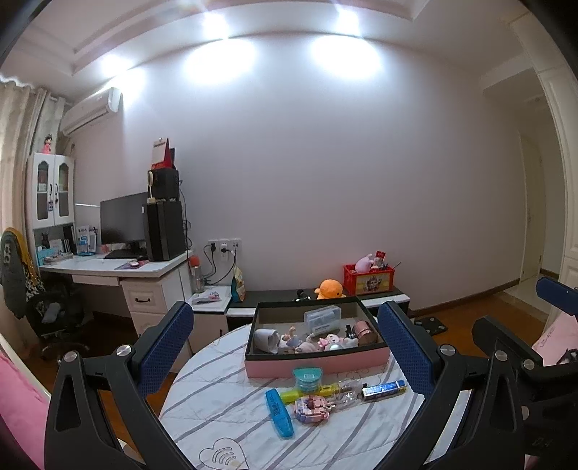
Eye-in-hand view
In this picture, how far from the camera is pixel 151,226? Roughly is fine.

119 cm

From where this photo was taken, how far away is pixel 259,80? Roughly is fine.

139 cm

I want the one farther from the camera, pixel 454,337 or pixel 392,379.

pixel 454,337

